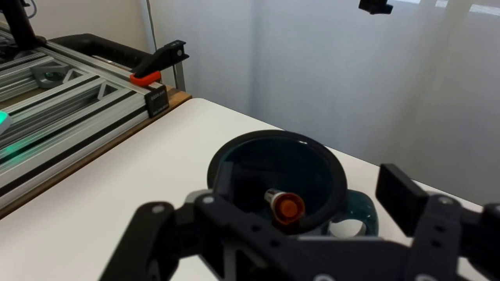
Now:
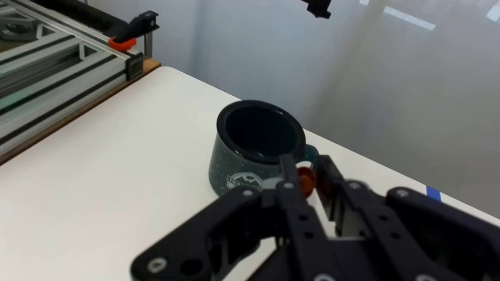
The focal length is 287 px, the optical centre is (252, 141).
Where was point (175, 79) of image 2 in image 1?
[204, 112]
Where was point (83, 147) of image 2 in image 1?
[81, 199]
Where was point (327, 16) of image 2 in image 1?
[387, 11]
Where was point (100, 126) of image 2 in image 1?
[108, 172]
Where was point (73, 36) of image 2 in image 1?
[98, 77]
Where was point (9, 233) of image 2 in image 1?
out of view
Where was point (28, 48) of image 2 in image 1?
[49, 93]
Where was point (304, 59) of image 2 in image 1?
[372, 77]
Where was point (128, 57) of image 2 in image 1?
[148, 91]
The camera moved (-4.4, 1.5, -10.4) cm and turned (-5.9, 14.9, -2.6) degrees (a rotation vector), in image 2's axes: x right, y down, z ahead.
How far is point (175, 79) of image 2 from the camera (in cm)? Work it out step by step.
In image 1: (204, 112)
Lens distortion: small
With the camera's turn undone = (204, 112) rotated by (5.9, -14.9, 2.6) degrees = (122, 74)
Disparity in x = 122 - 175 = -53 px
Pixels from centre = 122 - 252 = -130 px
Depth = (focal length · move right - pixels from centre · move ahead) / disparity = (287 · (-4.4) - (-130) · (-10.4)) / (-53) = (-1262.8 - 1352) / (-53) = -2614.8 / (-53) = 49.3 cm
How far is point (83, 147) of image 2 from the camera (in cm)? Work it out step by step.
In image 1: (81, 199)
Lens distortion: small
With the camera's turn undone = (81, 199) rotated by (5.9, -14.9, 2.6) degrees = (-40, 167)
Disparity in x = -40 - 83 = -123 px
Pixels from centre = -40 - 252 = -292 px
Depth = (focal length · move right - pixels from centre · move ahead) / disparity = (287 · (-4.4) - (-292) · (-10.4)) / (-123) = (-1262.8 - 3036.8) / (-123) = -4299.6 / (-123) = 35.0 cm
